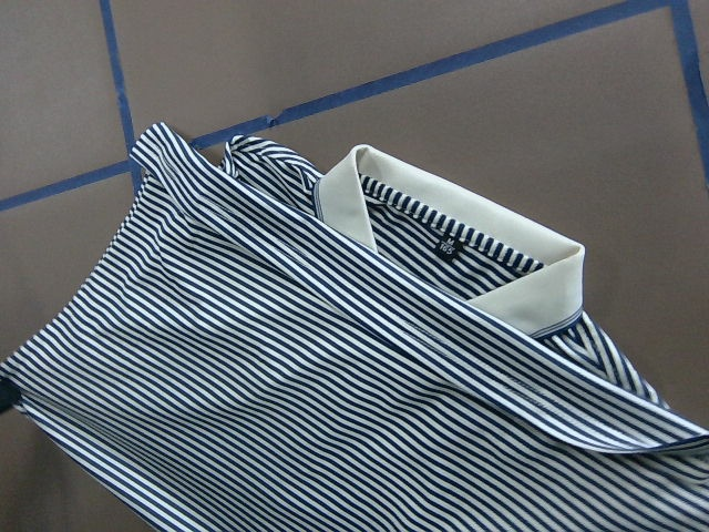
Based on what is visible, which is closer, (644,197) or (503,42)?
(644,197)

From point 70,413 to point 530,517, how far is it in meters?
0.344

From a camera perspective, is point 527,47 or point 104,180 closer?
point 527,47

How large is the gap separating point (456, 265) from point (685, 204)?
0.441ft

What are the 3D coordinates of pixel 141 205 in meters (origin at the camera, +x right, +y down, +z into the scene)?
(-0.163, -0.045, 0.389)

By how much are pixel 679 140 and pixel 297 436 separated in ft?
0.989

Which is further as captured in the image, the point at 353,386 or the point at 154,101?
the point at 154,101

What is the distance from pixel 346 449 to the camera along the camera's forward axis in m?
0.339

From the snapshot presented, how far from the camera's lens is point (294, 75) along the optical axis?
369mm

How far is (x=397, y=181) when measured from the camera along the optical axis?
325mm

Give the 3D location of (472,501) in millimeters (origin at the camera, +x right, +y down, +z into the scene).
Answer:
(70, 143, 309)

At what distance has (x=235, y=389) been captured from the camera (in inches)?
14.26

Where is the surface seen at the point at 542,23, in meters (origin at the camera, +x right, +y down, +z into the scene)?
(0.116, -0.150, 0.318)

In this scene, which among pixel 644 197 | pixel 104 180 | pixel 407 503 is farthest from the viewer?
pixel 104 180

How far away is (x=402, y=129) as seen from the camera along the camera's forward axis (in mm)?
345

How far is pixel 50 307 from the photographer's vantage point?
1.448ft

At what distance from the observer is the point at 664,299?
30.0 cm

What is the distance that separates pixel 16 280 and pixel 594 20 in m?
0.495

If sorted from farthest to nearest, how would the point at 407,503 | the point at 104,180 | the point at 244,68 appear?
the point at 104,180 → the point at 244,68 → the point at 407,503

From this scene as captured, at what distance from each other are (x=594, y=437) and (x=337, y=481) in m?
0.164

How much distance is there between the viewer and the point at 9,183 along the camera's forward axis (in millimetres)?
454

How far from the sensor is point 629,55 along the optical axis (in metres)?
0.303

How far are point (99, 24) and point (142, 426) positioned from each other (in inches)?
12.84
